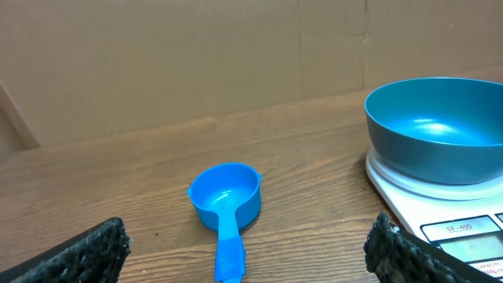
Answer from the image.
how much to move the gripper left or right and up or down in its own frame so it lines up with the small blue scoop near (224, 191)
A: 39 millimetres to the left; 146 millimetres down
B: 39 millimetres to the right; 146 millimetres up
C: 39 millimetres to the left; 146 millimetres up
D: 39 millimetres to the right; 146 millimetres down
A
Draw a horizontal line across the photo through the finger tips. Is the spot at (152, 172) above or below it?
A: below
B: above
B
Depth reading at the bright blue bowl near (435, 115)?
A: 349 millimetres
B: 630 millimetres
A
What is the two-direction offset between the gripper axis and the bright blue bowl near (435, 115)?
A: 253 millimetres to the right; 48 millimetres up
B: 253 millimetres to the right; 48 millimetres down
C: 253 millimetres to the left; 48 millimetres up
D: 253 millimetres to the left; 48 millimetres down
B
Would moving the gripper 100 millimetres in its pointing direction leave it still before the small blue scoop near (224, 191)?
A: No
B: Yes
B
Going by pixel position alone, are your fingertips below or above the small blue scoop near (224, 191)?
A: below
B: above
A
